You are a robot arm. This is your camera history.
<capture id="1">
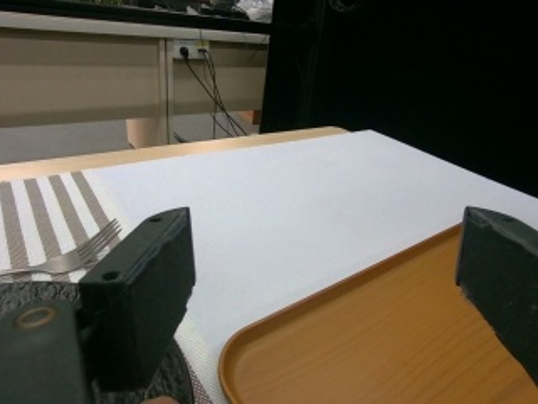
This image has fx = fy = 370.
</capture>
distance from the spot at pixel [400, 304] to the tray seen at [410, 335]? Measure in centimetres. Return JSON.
{"value_cm": 3.3}
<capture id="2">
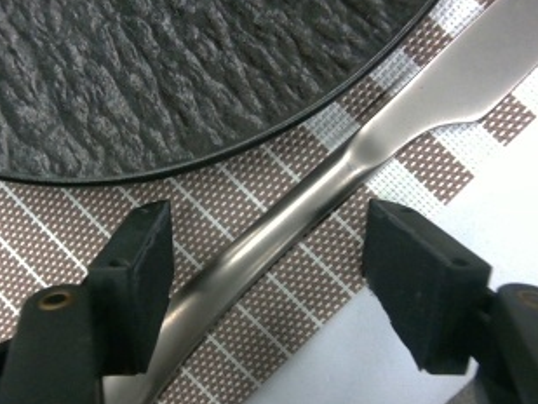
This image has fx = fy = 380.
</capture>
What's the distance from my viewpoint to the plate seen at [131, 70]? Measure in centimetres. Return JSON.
{"value_cm": 9.2}
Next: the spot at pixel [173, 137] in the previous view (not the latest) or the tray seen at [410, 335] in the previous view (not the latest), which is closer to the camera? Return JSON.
{"value": "tray seen at [410, 335] in the previous view (not the latest)"}
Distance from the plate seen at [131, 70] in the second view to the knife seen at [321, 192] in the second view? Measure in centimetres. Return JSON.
{"value_cm": 5.9}
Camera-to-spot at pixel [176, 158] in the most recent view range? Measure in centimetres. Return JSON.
{"value_cm": 8.6}
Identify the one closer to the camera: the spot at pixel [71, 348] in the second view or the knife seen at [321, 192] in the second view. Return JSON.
{"value": "spot at pixel [71, 348] in the second view"}
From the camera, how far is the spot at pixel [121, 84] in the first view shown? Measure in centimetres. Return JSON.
{"value_cm": 121.6}
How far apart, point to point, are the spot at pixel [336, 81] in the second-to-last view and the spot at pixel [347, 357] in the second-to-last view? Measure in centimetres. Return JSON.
{"value_cm": 137.8}
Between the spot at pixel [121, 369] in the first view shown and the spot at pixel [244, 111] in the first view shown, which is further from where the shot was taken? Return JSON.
{"value": "spot at pixel [244, 111] in the first view shown"}
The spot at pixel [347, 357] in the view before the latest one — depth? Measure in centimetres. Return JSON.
{"value_cm": 23.6}
